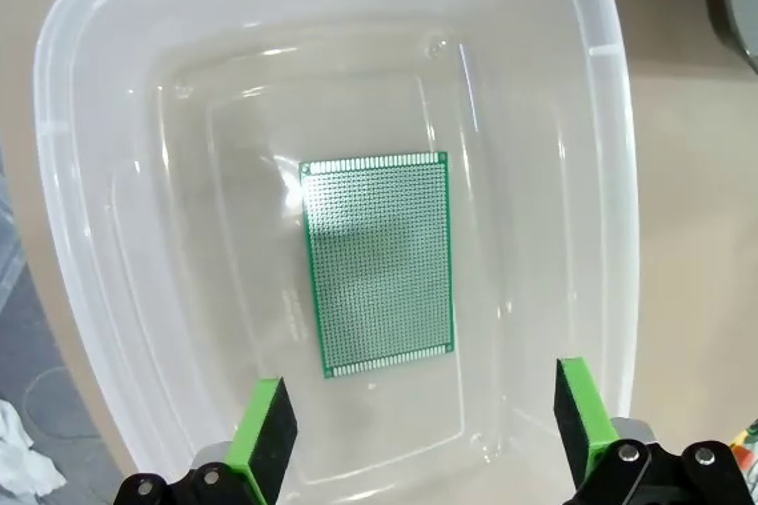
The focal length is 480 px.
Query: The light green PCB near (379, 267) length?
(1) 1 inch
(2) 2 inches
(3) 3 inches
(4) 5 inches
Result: 4
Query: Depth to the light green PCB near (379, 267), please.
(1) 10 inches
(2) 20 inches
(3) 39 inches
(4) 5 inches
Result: 1
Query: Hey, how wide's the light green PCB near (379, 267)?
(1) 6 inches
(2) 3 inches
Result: 2
